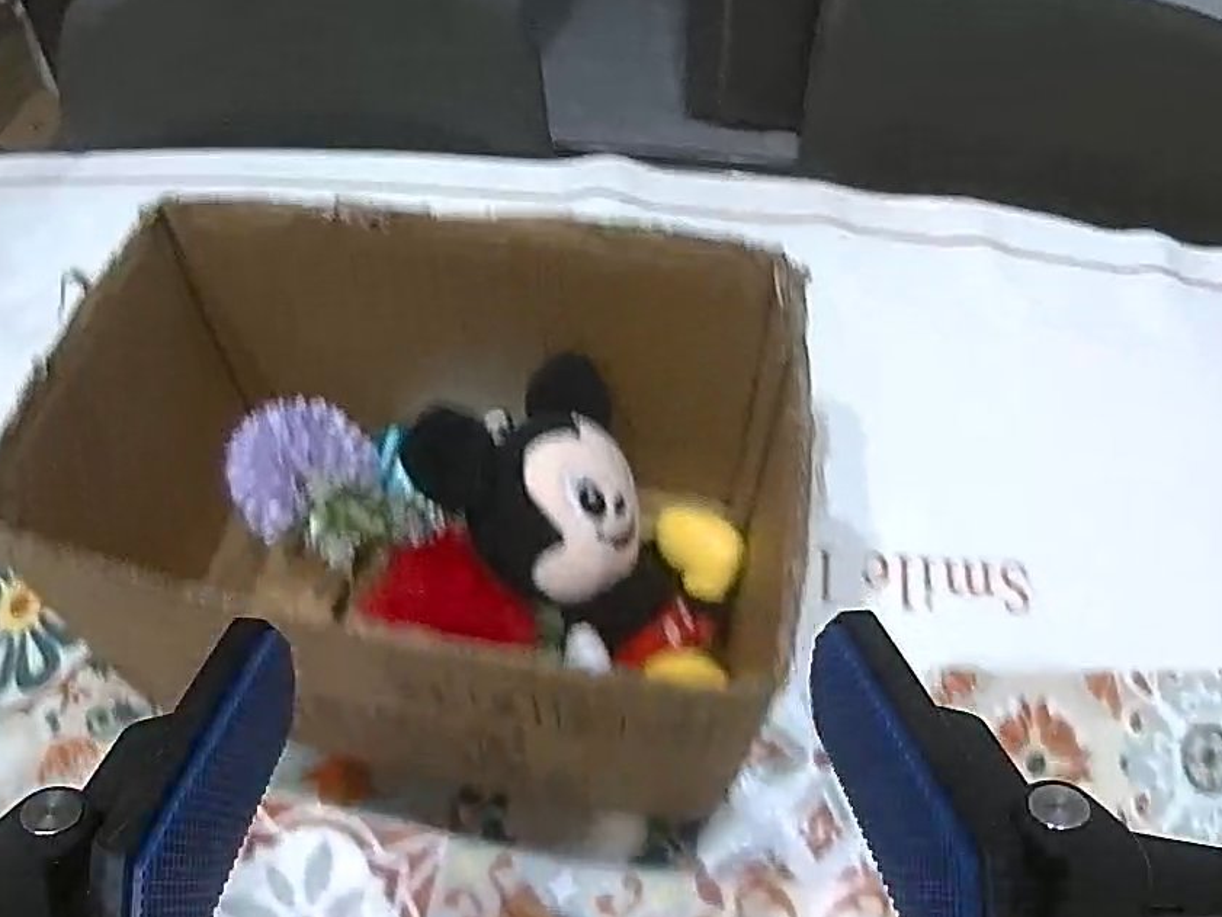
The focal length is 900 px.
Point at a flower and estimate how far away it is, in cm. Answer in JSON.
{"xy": [297, 449], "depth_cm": 33.6}
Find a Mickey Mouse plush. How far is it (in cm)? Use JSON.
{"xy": [547, 496], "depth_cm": 28.8}
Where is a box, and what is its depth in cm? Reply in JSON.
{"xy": [224, 305], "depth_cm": 34.6}
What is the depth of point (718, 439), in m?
0.351
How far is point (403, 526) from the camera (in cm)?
32.5
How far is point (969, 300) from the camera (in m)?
0.460
